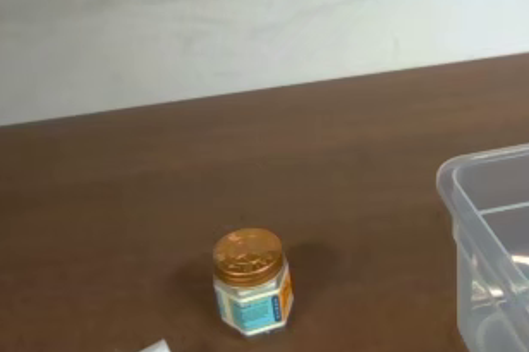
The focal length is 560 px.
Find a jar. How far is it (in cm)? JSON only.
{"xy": [255, 296], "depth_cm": 30.8}
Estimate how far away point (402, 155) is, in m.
0.476
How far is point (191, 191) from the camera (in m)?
0.473
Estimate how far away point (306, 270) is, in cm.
36.7
